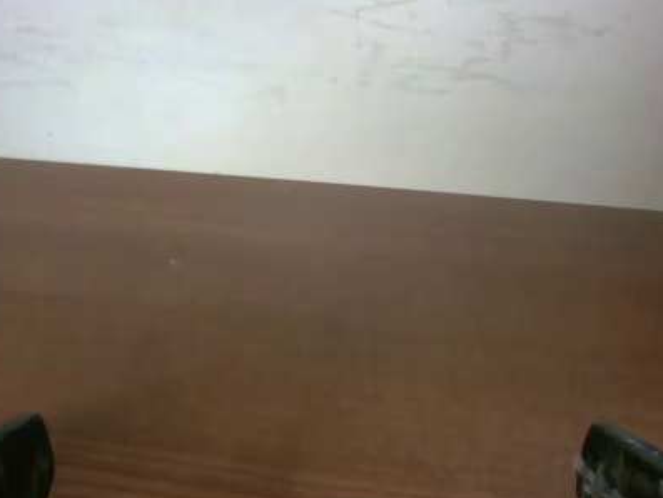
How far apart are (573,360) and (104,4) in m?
0.540

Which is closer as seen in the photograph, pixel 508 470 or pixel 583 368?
pixel 508 470

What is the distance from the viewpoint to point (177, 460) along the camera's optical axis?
287mm

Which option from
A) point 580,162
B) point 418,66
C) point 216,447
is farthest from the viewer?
point 580,162

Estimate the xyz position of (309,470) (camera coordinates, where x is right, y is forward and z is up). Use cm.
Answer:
(-1.2, 28.8, -11.8)

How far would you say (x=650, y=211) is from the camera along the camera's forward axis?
0.620 metres

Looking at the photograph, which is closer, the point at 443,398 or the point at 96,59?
the point at 443,398

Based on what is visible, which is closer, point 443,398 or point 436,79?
point 443,398

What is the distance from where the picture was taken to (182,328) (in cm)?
38.4

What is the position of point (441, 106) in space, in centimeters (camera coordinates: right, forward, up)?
(11.6, 57.8, 15.1)

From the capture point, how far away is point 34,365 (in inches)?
13.39

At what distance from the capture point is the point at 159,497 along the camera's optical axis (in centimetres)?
26.7

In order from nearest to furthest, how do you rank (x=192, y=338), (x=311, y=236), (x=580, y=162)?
(x=192, y=338)
(x=311, y=236)
(x=580, y=162)

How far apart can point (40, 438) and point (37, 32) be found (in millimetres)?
594

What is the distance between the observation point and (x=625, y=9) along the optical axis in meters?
0.525

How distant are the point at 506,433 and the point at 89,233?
1.275 ft

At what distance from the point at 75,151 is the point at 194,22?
0.685 feet

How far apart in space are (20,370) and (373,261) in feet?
0.929

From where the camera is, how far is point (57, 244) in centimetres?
47.1

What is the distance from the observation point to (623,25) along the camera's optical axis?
0.531 meters

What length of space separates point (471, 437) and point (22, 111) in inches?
22.81

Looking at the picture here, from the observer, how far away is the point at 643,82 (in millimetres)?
556

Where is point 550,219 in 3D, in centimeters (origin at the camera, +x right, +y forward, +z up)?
(23.4, 58.5, 3.1)
